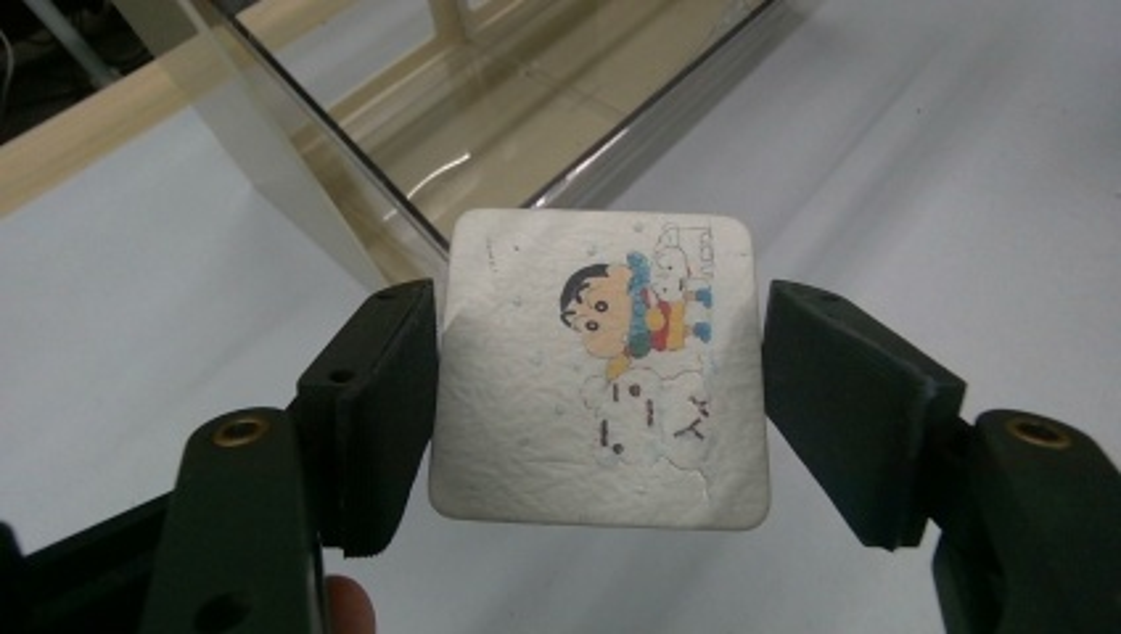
From this photo, how wide is the square white card @ x=601, y=418?
(1) 0.051 meters (2) 0.034 meters
(1) 0.051 meters
